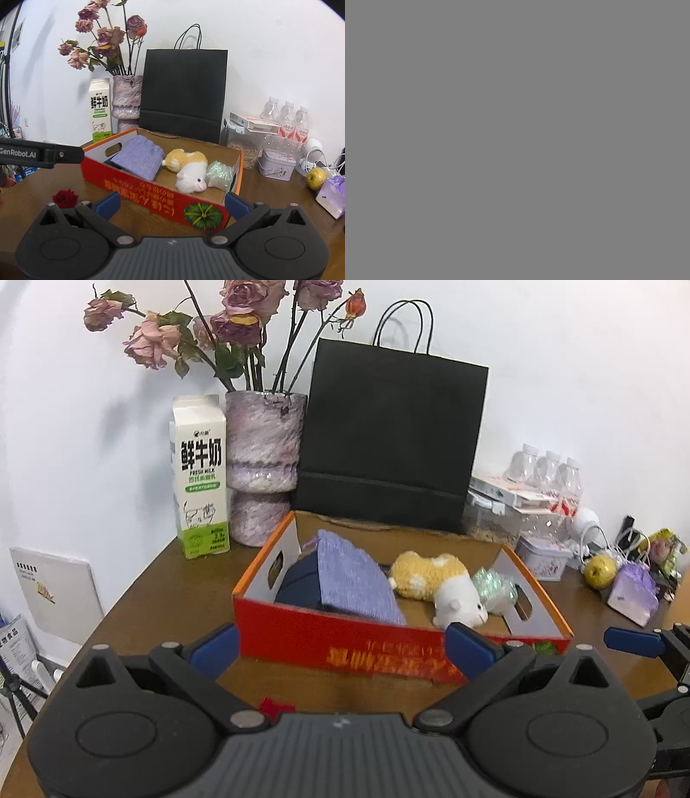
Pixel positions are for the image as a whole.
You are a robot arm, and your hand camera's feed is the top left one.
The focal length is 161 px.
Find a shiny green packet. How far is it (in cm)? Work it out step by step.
Pixel: (220, 174)
Endpoints: (216, 188), (223, 163)
Size in the image = √((223 − 216)² + (188 − 163)²) = 26 px
True size ≈ 5.4 cm
Depth = focal length × true size ÷ size in the image = 161 × 5.4 ÷ 26 = 33.4 cm
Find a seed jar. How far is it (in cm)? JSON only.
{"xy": [244, 146], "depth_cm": 41.5}
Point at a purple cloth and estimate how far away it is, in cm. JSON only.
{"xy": [140, 159], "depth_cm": 35.4}
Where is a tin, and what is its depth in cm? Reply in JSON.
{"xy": [276, 166], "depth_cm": 38.5}
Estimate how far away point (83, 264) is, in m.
0.04
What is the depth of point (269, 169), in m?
0.39
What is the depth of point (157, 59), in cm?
41.6
